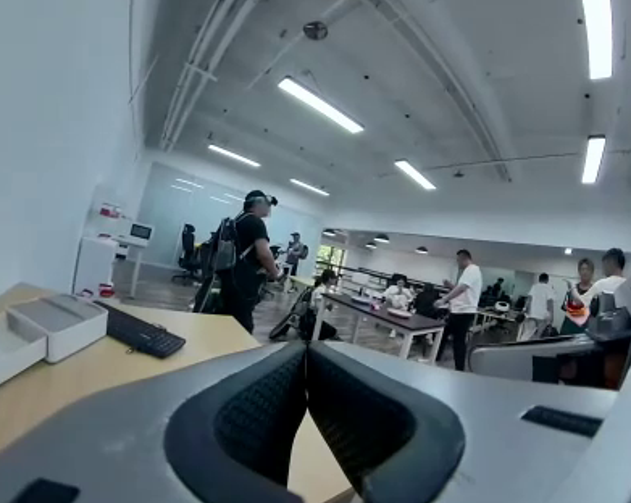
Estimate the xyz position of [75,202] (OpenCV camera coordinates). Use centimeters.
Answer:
(-148.5, -26.5, 109.9)

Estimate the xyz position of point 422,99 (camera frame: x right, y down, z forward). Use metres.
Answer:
(1.442, -1.975, 2.733)

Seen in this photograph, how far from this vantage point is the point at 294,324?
3037mm

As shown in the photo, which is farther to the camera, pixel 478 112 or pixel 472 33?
pixel 478 112

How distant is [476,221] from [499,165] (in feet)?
3.781

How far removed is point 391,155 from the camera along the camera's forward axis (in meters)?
4.529

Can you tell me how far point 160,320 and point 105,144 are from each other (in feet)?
5.049

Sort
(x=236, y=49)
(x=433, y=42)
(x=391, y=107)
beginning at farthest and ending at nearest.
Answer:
(x=391, y=107) > (x=236, y=49) > (x=433, y=42)

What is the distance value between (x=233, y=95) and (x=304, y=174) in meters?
2.401

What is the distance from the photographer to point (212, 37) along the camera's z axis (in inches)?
56.74

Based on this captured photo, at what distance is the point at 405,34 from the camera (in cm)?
169.8

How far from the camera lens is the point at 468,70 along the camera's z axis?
195.5 cm

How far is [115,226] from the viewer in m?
1.610

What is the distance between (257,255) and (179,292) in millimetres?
2518

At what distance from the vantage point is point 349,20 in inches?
70.17

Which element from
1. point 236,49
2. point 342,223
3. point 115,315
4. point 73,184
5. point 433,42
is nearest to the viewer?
point 115,315

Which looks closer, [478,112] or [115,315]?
[115,315]

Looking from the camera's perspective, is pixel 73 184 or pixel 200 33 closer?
pixel 73 184

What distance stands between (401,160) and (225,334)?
3.229m

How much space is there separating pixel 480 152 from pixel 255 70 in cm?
381.6

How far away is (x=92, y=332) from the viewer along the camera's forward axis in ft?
1.729

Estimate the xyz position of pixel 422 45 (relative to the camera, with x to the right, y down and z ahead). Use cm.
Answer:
(107.3, -195.1, 178.9)

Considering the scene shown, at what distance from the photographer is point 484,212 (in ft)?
13.620
